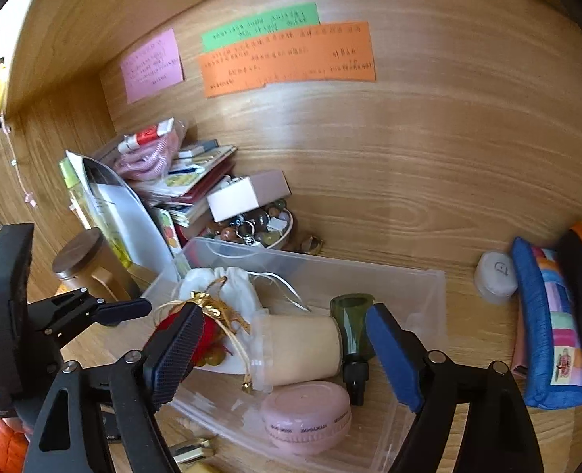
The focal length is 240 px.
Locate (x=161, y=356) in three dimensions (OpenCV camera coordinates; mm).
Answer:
(-43, 40, 67)

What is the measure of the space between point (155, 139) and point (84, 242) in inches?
6.30

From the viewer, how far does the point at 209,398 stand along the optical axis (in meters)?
0.185

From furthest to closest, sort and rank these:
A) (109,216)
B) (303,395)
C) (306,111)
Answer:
(109,216) > (306,111) > (303,395)

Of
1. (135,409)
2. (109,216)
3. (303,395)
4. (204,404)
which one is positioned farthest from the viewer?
(109,216)

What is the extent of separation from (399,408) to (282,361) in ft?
0.380

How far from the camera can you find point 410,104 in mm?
193

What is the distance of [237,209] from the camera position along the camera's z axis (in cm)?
26.5

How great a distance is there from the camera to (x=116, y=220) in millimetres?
317

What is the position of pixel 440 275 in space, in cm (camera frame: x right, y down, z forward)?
(12.0, 3.0, 17.0)

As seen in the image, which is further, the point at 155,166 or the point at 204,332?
the point at 155,166

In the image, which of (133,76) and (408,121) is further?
(133,76)

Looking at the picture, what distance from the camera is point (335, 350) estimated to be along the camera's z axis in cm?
16.4

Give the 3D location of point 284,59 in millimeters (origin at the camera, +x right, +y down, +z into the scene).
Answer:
(-5, -186, 209)

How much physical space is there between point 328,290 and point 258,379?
0.109 m

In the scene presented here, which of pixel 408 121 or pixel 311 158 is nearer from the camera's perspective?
pixel 408 121

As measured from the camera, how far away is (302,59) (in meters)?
0.204

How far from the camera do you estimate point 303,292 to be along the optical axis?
0.240 m

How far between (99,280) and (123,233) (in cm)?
14.4

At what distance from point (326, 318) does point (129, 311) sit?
0.561 ft

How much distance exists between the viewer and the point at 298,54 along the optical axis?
0.201 metres

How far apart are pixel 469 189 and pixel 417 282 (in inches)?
5.16

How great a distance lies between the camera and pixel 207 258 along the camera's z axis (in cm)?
27.4
